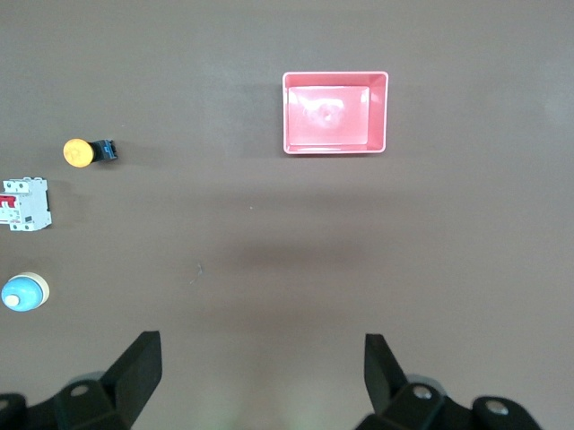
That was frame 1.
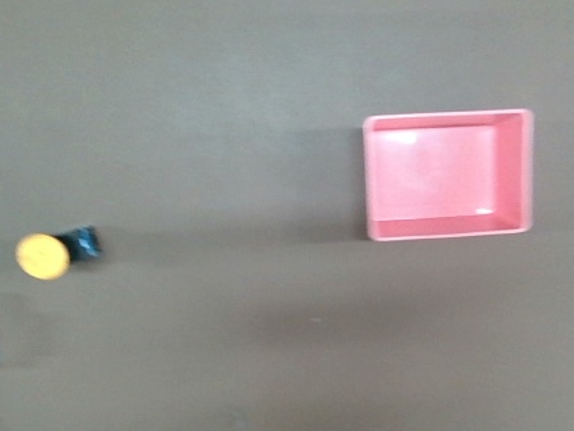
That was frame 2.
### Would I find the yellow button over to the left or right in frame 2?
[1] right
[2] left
2

